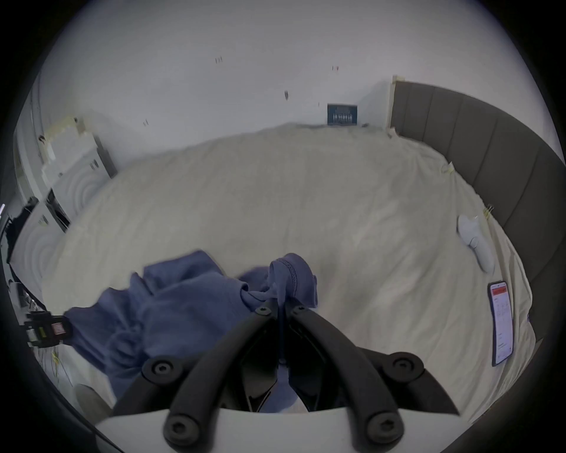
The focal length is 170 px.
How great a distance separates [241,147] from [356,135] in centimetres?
47.8

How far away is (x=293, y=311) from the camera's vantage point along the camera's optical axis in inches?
3.28

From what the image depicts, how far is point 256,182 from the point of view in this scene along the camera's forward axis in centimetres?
40.1

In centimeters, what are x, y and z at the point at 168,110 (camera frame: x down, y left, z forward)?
(-74.5, 73.3, 72.9)

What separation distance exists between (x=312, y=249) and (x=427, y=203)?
293 millimetres

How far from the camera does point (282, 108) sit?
78.4 centimetres

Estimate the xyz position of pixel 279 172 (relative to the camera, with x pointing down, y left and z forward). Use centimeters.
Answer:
(-14.2, 0.9, 41.9)

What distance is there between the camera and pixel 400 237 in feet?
0.814

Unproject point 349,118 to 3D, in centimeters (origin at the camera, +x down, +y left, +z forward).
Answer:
(-63.6, -38.8, 79.5)

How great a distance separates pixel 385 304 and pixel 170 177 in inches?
28.27

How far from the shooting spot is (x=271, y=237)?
284mm

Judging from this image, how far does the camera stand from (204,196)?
1.276 ft

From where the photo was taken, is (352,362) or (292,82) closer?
(352,362)

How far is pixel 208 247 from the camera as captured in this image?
11.14 inches

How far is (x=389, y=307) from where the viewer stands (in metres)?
0.184

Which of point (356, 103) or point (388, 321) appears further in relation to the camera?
point (356, 103)

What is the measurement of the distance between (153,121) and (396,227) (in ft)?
4.591

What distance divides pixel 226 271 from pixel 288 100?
922 millimetres

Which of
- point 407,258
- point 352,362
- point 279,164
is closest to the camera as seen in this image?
point 352,362

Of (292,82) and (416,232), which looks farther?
(292,82)

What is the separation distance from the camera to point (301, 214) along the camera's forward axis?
0.311m

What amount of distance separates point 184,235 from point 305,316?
31.6 cm

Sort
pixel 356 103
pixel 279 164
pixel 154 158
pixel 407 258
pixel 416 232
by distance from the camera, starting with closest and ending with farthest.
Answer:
1. pixel 407 258
2. pixel 416 232
3. pixel 279 164
4. pixel 356 103
5. pixel 154 158
